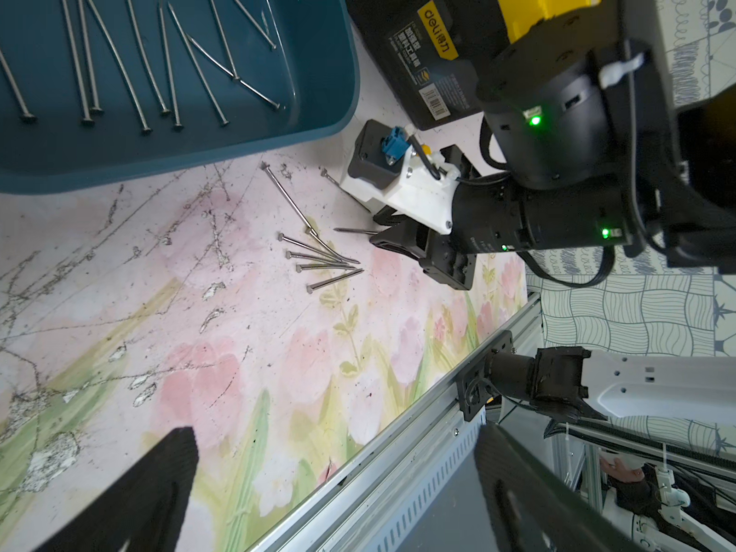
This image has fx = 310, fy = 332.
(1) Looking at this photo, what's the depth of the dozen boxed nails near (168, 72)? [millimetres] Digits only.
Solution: 185
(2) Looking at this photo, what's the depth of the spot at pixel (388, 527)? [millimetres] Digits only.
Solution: 353
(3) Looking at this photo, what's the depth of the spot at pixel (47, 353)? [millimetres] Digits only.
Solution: 148
